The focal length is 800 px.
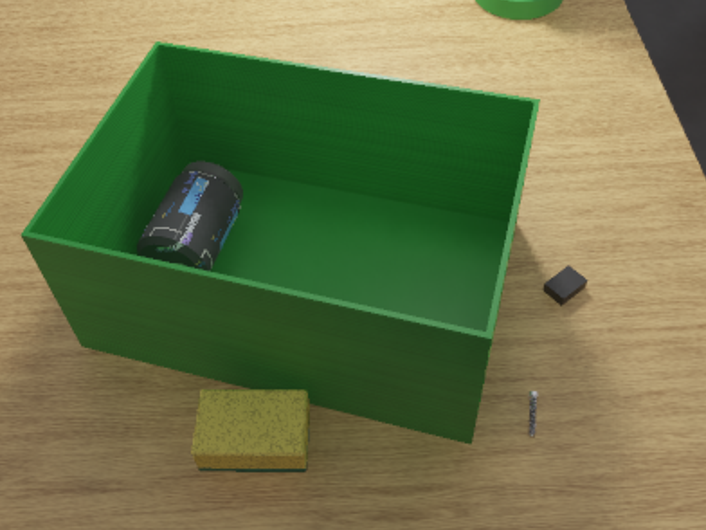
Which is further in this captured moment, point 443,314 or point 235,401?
point 443,314

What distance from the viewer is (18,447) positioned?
0.711 m

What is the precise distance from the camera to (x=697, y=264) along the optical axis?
0.811 m

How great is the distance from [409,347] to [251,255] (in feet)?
0.920

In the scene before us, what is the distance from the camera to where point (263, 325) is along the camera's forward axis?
0.642 meters

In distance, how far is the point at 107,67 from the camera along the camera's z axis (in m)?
1.034

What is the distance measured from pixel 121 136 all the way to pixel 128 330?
18.6 centimetres

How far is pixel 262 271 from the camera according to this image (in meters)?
0.818

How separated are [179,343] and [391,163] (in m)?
0.286

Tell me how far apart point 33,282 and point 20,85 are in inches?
13.08

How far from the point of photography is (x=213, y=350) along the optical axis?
0.701 meters

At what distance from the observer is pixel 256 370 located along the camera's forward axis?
2.320ft

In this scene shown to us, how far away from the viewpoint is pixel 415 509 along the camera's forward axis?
2.194 feet

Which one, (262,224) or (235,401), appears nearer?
(235,401)

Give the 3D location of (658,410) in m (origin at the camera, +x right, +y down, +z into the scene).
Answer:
(0.268, 0.127, 0.716)

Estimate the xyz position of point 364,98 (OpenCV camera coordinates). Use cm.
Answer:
(1.1, -16.1, 76.6)
